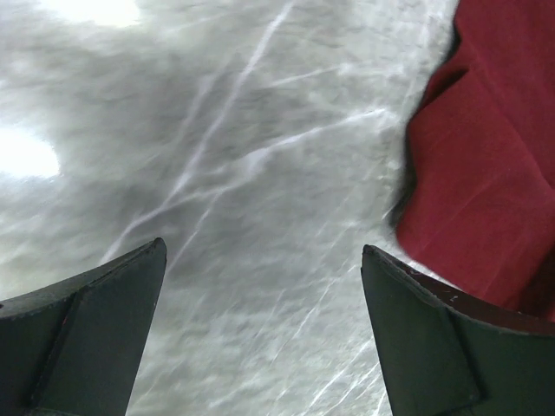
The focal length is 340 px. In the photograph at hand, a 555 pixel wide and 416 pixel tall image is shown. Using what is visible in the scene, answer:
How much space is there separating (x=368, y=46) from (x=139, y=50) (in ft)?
0.365

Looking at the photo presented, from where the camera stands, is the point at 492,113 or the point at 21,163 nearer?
the point at 21,163

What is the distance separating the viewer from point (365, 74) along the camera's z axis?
179 millimetres

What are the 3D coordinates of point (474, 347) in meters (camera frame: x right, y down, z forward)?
(0.037, 0.026, 0.063)

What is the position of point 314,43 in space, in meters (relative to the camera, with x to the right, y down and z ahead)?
(0.018, -0.080, 0.162)

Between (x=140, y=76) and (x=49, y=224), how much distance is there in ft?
0.251

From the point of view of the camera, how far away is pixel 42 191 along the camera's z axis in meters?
0.143

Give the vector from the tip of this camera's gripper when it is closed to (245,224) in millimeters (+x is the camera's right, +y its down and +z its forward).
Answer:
(-11, -10, 37)

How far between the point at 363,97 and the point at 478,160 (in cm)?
9.7

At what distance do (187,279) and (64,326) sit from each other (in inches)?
4.21

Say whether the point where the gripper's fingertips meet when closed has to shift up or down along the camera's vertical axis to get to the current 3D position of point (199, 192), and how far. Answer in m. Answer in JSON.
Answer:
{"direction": "up", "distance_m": 0.026}

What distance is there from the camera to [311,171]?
18.9cm

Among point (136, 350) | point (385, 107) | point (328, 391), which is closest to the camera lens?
point (136, 350)

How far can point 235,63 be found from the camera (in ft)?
0.501

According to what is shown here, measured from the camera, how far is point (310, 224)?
0.665 feet

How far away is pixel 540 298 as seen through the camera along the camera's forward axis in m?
0.322

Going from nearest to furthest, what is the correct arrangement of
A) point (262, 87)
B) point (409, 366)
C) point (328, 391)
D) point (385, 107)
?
point (409, 366) → point (262, 87) → point (385, 107) → point (328, 391)

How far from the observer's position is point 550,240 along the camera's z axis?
0.307 m

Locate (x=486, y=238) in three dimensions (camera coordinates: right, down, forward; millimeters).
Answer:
(166, 23, 266)

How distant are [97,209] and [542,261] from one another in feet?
1.220

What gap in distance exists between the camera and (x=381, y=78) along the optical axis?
183 millimetres

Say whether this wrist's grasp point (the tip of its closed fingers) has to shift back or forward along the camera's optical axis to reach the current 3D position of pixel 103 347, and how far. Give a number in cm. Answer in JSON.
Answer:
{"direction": "back", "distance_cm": 5.2}

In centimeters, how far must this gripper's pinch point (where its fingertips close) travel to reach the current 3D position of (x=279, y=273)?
6.4

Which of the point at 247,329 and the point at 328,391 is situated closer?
the point at 247,329

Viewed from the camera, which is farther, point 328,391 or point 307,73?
point 328,391

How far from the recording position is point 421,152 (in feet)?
0.671

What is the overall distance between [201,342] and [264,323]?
1.62 inches
